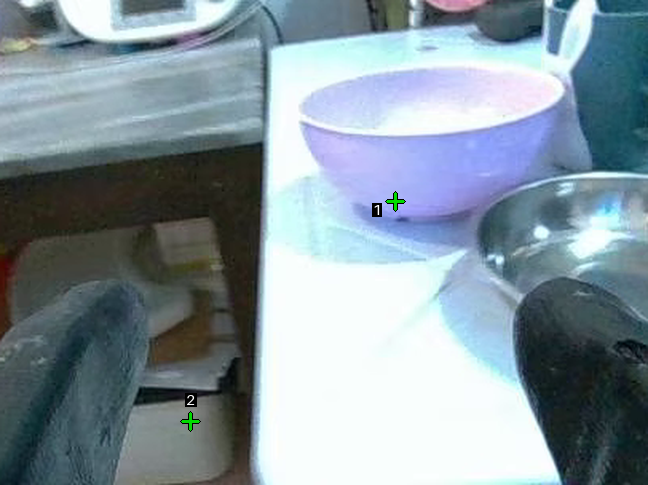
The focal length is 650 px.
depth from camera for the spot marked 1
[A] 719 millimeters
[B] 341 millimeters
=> B
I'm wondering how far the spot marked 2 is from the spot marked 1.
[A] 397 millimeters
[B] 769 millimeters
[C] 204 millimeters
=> B
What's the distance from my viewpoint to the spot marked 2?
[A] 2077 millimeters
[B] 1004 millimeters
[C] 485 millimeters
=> B
